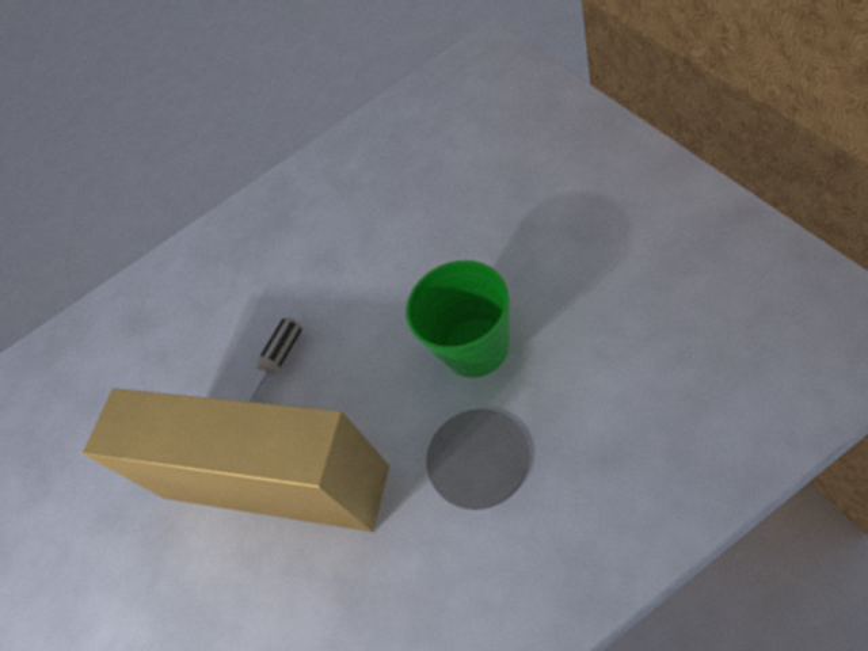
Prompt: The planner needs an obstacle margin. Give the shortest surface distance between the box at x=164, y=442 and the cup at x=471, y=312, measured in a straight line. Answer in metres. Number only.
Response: 0.09

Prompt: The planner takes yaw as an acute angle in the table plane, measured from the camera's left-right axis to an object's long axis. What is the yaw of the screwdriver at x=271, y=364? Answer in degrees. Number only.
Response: 65

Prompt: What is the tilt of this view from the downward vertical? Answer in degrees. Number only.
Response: 35

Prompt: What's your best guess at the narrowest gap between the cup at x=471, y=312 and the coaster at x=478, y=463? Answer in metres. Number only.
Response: 0.03

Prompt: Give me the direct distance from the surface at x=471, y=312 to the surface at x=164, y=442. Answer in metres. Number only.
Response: 0.29

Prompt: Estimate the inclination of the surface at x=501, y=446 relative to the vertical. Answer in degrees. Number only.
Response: 90

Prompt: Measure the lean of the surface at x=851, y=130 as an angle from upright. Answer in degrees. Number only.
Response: 0

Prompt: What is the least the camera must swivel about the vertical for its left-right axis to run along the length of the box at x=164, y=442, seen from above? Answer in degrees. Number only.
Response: 13

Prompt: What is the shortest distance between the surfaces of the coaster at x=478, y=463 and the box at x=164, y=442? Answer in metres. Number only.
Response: 0.03

